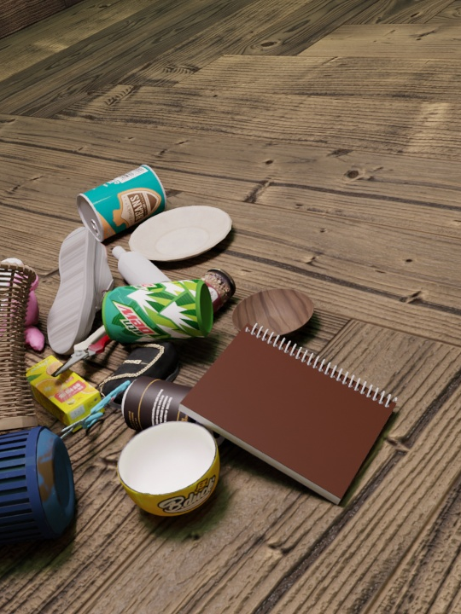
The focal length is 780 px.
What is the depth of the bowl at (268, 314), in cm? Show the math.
Endpoints: (235, 306), (312, 315)
Physical size ≈ 11.2 cm
Apparent size = sqrt((312 - 235)^2 + (315 - 306)^2) = 78 px
Distance from the camera = focal length * physical size / apparent size = 780 * 11.2 / 78 = 112.0 cm
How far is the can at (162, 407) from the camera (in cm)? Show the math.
Endpoints: (124, 420), (194, 420)
Physical size ≈ 8.8 cm
Apparent size = 194 - 124 = 70 px
Distance from the camera = focal length * physical size / apparent size = 780 * 8.8 / 70 = 98.1 cm
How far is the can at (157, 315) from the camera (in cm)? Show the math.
Endpoints: (102, 318), (213, 308)
Physical size ≈ 16.1 cm
Apparent size = sqrt((213 - 102)^2 + (318 - 308)^2) = 111 px
Distance from the camera = focal length * physical size / apparent size = 780 * 16.1 / 111 = 113.1 cm
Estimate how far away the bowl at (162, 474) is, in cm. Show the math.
Endpoints: (117, 468), (219, 468)
Physical size ≈ 11.8 cm
Apparent size = 219 - 117 = 102 px
Distance from the camera = focal length * physical size / apparent size = 780 * 11.8 / 102 = 90.2 cm
